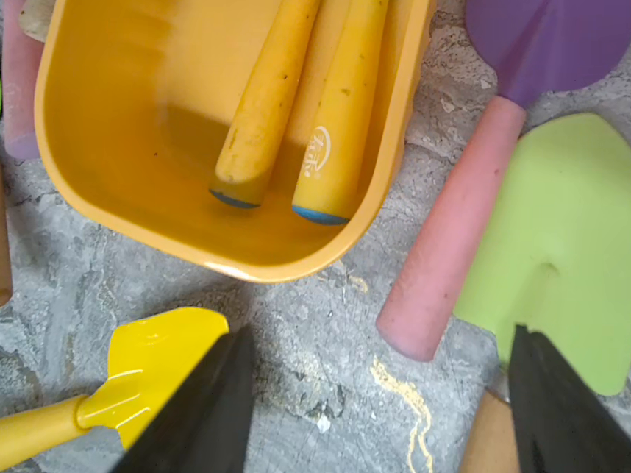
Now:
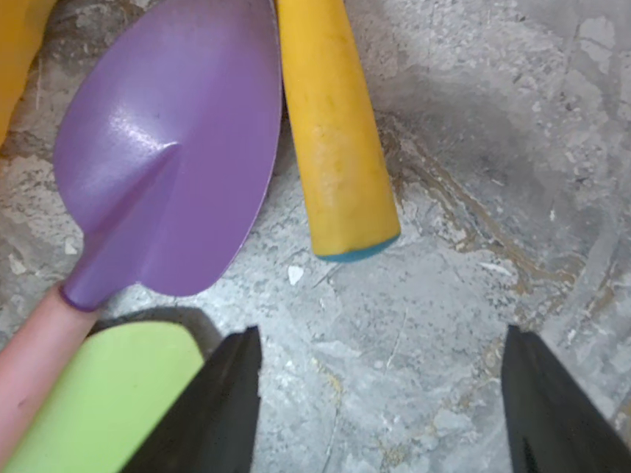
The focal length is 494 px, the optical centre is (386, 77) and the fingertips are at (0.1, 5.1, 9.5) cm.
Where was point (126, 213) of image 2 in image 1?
[532, 36]
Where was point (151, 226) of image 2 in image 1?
[550, 44]
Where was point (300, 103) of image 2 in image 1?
out of view
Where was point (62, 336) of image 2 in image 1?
[512, 121]
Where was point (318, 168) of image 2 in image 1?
out of view
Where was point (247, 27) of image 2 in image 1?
out of view
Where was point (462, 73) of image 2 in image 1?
out of view
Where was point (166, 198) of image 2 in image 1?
[559, 19]
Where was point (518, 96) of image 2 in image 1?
out of view
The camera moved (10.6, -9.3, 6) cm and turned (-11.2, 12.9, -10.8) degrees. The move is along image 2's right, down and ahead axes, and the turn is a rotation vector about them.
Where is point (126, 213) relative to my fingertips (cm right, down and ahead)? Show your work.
Same point in image 1: (532, 36)
Lens distortion: small
Corrected for the turn = (532, 36) rotated by (11.2, -12.9, 10.8) degrees = (434, -42)
Disparity in x = 434 - 126 = 308 px
Pixels from centre = 434 - 386 = 48 px
Depth = (focal length * move right - pixels from centre * move ahead) / disparity = (494 * 10.6 - 48 * 6) / 308 = (5236.4 - 288) / 308 = 4948.4 / 308 = 16.1 cm
Right of the camera ~ -8.5 cm
Down from the camera ~ 4.1 cm
From the fingertips = (right, down, depth) - fingertips = (-8.5, 4.1, 16.1) - (0.1, 5.1, 9.5) = (-8.6, -1.0, 6.6) cm
Would closing now pinch that exact spot? no
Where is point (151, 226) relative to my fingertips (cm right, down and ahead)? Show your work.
Same point in image 1: (550, 44)
Lens distortion: small
Corrected for the turn = (550, 44) rotated by (11.2, -12.9, 10.8) degrees = (448, -30)
Disparity in x = 448 - 151 = 297 px
Pixels from centre = 448 - 386 = 62 px
Depth = (focal length * move right - pixels from centre * move ahead) / disparity = (494 * 10.6 - 62 * 6) / 297 = (5236.4 - 372) / 297 = 4864.4 / 297 = 16.4 cm
Right of the camera ~ -7.8 cm
Down from the camera ~ 4.6 cm
From the fingertips = (right, down, depth) - fingertips = (-7.8, 4.6, 16.4) - (0.1, 5.1, 9.5) = (-7.9, -0.5, 6.9) cm
Would closing now pinch that exact spot? no
